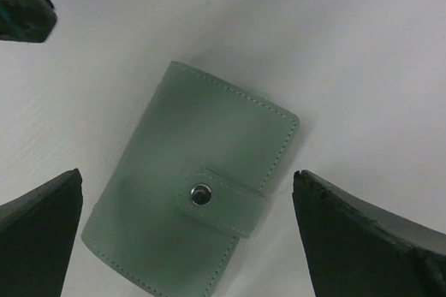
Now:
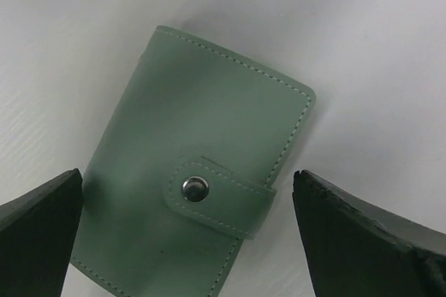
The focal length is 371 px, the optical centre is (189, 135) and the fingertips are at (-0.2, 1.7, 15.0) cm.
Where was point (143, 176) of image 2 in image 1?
[158, 184]
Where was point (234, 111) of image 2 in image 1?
[230, 133]
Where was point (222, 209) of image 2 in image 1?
[223, 212]
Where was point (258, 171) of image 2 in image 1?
[253, 182]
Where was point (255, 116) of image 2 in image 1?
[246, 138]
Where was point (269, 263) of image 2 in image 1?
[265, 258]
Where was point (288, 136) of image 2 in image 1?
[277, 153]
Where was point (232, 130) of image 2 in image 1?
[228, 148]
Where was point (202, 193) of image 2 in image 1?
[206, 198]
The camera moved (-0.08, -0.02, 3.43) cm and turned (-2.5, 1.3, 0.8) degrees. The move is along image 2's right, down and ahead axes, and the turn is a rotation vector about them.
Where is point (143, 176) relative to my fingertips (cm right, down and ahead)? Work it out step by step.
In image 1: (158, 184)
Lens distortion: small
Corrected for the turn = (158, 184) rotated by (2.5, -1.3, -0.8) degrees = (150, 168)
Parallax in y = 168 − 176 = -8 px, too small to triangulate
Depth by eye ≈ 13.8 cm
Right of the camera = (x − centre x) × depth / focal length = (143 − 189) × 13.8 / 371 = -1.7 cm
Down from the camera = (y − centre y) × depth / focal length = (176 − 135) × 13.8 / 371 = 1.5 cm
Offset = (right, down, depth) − fingertips = (-1.7, 1.5, 13.8) − (-0.2, 1.7, 15.0) = (-1.5, -0.2, -1.2) cm
Is that point where the fingertips would close? yes
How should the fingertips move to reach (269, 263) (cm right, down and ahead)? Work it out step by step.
In image 1: (265, 258)
Lens distortion: small
Corrected for the turn = (265, 258) rotated by (2.5, -1.3, -0.8) degrees = (257, 239)
Parallax in y = 239 − 263 = -24 px
Pixels from centre = 239 − 135 = 104 px
Depth = (focal length × move down − pixels from centre × move ahead) / parallax = (371 × (-0.02) − 104 × 3.43) / (-24) = (-7.42 − 356.72) / (-24) = -364.14 / (-24) = 15.2 cm
Right of the camera = (x − centre x) × depth / focal length = (269 − 189) × 15.2 / 371 = 3.3 cm
Down from the camera = (y − centre y) × depth / focal length = (263 − 135) × 15.2 / 371 = 5.2 cm
Offset = (right, down, depth) − fingertips = (3.3, 5.2, 15.2) − (-0.2, 1.7, 15.0) = (3.5, 3.5, 0.2) cm
Is that point where the fingertips would close? no
